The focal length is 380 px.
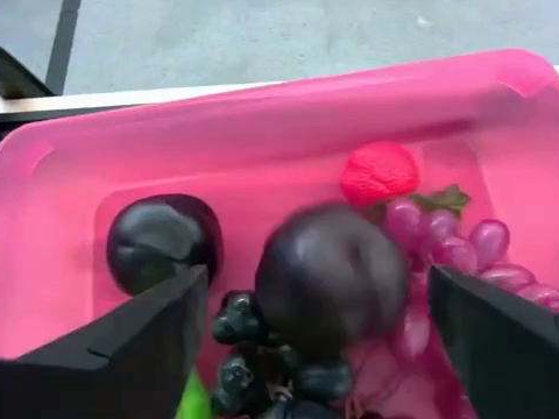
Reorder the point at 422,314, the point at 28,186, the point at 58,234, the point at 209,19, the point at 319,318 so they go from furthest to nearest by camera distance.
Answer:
the point at 209,19 > the point at 58,234 > the point at 28,186 > the point at 422,314 > the point at 319,318

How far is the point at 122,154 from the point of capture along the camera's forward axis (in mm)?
199

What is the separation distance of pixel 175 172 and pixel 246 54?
116.7cm

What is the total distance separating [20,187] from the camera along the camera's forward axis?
17.8cm

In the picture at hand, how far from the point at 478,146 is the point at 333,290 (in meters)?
0.144

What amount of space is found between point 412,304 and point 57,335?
0.173 metres

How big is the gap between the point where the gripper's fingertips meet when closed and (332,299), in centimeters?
2.7

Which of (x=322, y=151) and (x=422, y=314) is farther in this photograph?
(x=322, y=151)

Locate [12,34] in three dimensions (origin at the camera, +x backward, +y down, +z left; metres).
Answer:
(-1.408, -0.650, 0.991)

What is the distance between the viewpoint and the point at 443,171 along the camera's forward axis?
8.61 inches

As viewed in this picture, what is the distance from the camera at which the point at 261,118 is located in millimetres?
188

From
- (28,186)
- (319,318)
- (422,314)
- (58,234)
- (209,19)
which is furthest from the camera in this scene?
(209,19)

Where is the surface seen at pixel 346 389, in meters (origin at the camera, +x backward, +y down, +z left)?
(-0.139, 0.067, -0.025)

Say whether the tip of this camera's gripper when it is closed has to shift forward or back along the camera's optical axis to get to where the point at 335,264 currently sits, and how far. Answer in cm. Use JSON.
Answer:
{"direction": "forward", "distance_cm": 2.5}

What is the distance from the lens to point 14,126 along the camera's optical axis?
0.779 feet

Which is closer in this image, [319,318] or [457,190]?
[319,318]

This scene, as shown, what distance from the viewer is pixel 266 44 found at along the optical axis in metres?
1.279

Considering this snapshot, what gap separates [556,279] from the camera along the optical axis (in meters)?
0.175

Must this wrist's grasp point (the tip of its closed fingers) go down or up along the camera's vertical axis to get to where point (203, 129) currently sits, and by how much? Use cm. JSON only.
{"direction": "up", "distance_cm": 6.0}

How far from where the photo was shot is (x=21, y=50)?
1380 mm

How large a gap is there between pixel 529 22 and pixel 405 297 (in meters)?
1.482

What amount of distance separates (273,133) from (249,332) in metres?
0.102

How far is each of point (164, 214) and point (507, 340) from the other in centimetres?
13.8

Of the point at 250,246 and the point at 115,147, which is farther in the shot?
the point at 250,246

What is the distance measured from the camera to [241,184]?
0.736ft

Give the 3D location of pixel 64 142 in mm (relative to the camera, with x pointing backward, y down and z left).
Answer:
(-183, -32, 103)

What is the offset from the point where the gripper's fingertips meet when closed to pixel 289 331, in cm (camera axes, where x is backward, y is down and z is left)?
(-3.2, 2.6, 0.8)
